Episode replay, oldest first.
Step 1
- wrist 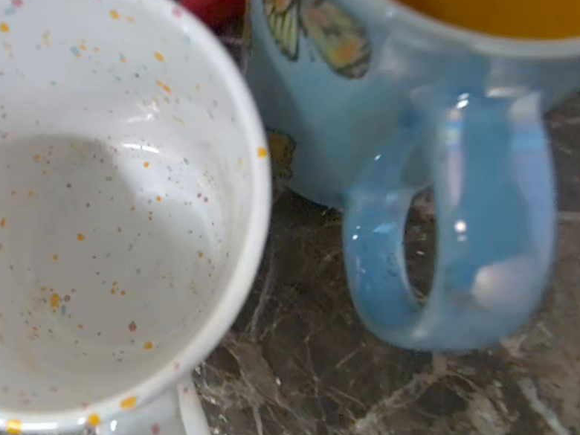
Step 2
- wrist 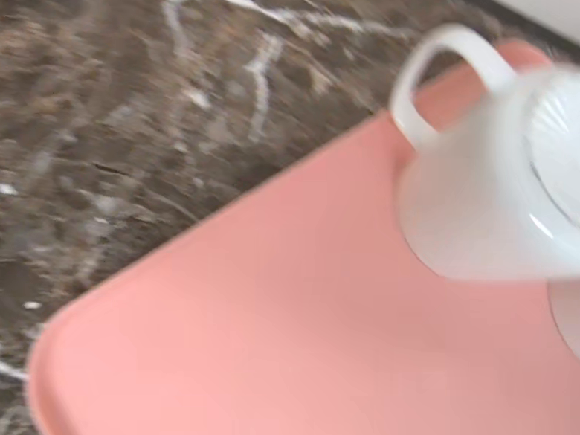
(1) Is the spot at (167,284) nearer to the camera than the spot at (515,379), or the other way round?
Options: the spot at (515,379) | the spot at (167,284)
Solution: the spot at (167,284)
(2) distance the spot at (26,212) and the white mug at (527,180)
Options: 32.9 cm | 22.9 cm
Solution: 22.9 cm
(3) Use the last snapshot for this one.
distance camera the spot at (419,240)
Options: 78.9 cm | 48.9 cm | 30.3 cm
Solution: 30.3 cm
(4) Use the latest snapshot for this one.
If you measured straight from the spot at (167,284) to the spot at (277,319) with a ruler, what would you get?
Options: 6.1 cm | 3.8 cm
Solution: 6.1 cm
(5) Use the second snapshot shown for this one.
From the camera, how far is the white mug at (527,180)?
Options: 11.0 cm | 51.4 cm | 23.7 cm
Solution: 23.7 cm
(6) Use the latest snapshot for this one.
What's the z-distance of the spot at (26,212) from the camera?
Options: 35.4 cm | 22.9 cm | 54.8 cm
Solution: 22.9 cm
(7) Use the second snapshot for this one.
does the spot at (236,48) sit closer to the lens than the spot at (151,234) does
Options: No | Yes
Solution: No
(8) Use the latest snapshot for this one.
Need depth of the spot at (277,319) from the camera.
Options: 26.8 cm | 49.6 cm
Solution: 26.8 cm
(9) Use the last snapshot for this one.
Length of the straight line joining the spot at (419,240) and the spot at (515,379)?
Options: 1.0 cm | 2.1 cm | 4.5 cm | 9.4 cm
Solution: 9.4 cm
